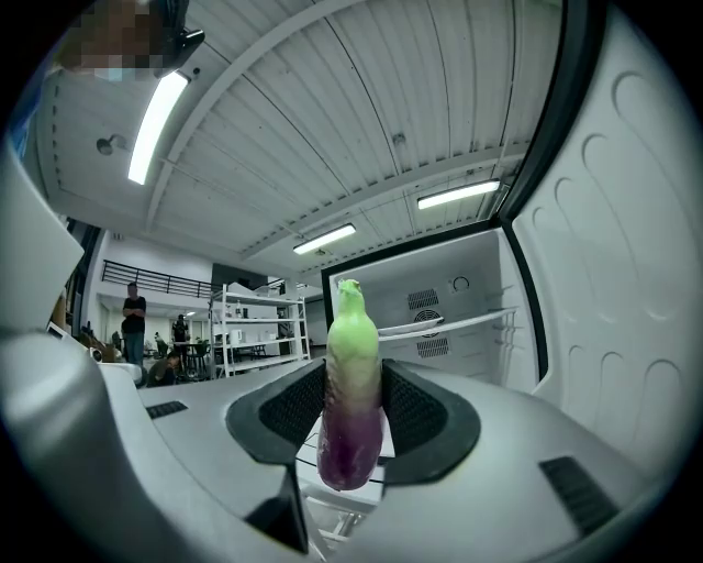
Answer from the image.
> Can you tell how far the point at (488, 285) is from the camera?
1.2ft
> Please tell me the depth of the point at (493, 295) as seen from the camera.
1.1ft
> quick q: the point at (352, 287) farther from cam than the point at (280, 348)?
no
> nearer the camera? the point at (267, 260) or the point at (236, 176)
the point at (236, 176)
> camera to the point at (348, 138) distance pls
4.6ft
